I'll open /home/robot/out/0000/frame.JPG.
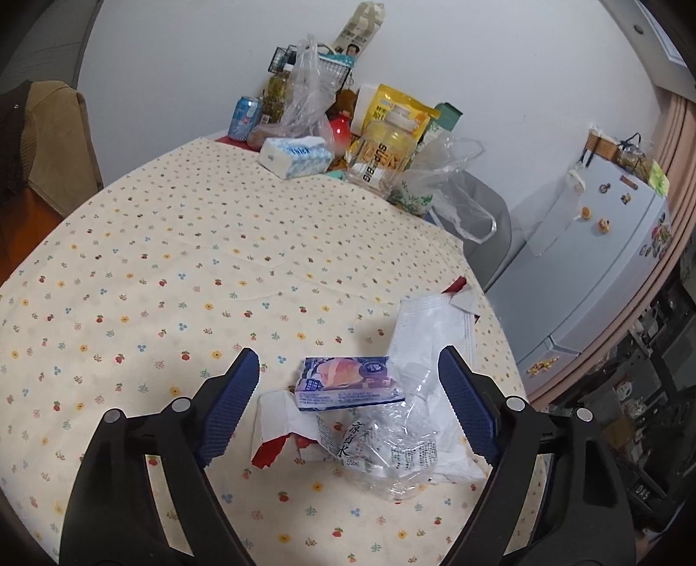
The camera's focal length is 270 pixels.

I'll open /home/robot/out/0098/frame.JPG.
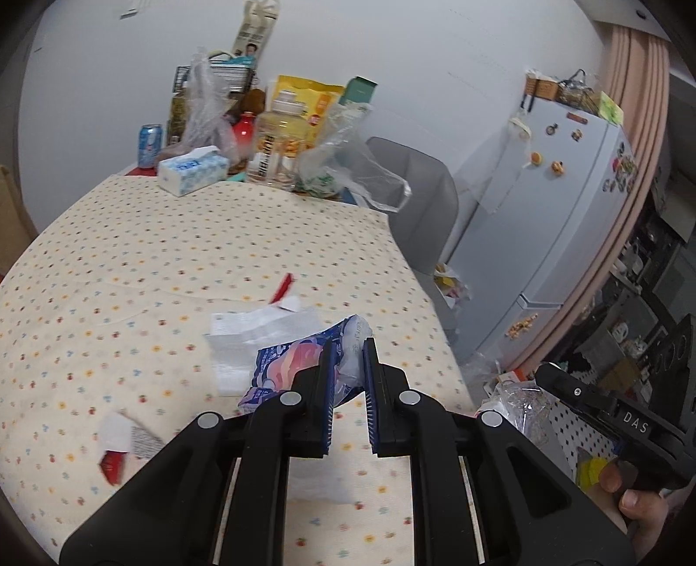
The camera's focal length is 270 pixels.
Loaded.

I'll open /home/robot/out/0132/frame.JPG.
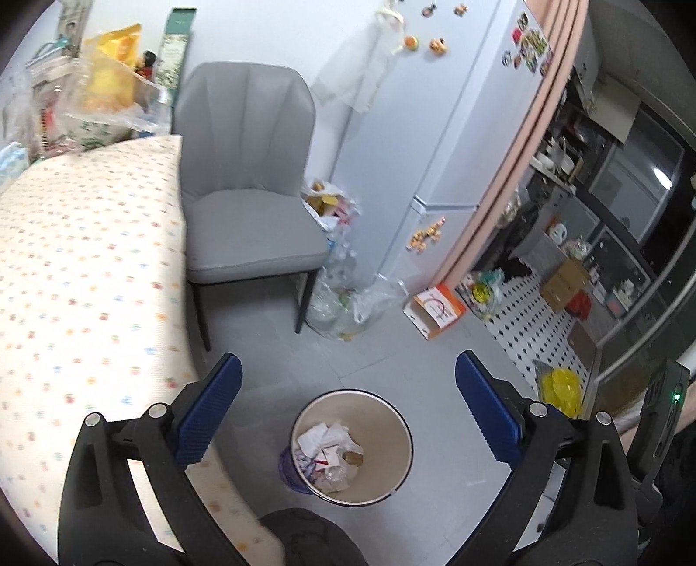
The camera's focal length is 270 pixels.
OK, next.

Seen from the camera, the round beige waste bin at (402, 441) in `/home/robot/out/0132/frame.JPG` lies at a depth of 48.0 centimeters.
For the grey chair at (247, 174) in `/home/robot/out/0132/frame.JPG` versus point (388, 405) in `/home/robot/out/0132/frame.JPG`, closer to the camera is point (388, 405) in `/home/robot/out/0132/frame.JPG`.
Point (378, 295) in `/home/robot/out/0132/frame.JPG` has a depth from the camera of 97.8 centimeters.
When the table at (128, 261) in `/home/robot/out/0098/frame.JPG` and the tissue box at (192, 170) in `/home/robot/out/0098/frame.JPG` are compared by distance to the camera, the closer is the table.
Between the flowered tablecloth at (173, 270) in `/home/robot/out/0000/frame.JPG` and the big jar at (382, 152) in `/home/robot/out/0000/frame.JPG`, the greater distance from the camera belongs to the big jar.
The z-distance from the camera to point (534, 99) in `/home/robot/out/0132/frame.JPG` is 71.1 centimeters.
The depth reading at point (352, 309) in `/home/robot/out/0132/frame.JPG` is 96.3 centimeters.
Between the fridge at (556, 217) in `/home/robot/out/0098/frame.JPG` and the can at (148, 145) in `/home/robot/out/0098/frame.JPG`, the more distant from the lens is the fridge.
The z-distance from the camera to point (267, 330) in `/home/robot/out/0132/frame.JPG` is 102.1 centimeters.
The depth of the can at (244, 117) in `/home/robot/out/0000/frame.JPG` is 51.9 centimeters.
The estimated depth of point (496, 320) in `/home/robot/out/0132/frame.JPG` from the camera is 153.2 centimeters.
